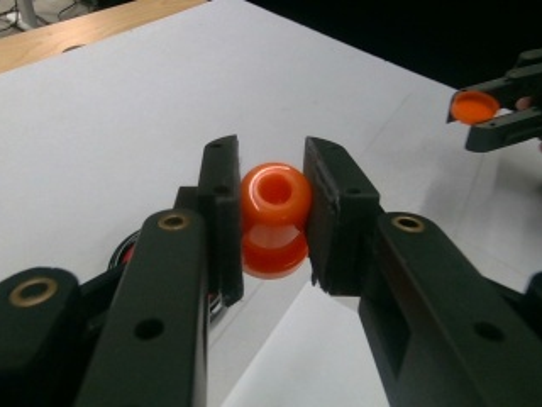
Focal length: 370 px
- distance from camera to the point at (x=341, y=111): 37.4 centimetres.
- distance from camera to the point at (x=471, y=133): 24.9 centimetres.
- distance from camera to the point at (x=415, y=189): 31.4 centimetres.
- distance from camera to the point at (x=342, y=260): 8.6 centimetres.
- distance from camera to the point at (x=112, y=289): 7.2 centimetres.
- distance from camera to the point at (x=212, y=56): 39.9 centimetres.
